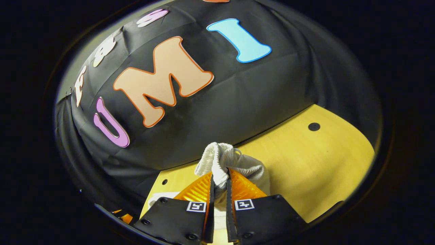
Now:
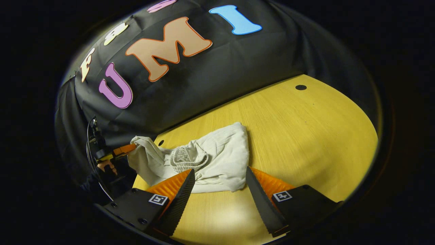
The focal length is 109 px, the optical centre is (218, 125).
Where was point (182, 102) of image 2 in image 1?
[184, 149]
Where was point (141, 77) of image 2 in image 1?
[135, 119]
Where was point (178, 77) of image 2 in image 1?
[177, 123]
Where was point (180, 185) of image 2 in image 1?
on the gripper
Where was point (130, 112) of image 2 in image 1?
[129, 151]
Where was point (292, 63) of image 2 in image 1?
[302, 93]
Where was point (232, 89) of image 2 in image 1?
[240, 133]
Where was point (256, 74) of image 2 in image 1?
[266, 113]
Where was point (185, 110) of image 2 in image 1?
[188, 156]
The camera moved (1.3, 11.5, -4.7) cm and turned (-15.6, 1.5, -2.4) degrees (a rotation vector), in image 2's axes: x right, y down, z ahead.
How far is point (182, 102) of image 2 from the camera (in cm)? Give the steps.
Same point in image 1: (184, 149)
Lens distortion: too large to triangulate
Estimated depth ~ 51.4 cm
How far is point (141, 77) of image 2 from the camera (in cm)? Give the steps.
Same point in image 1: (135, 119)
Lens distortion: too large to triangulate
Estimated depth ~ 36.4 cm
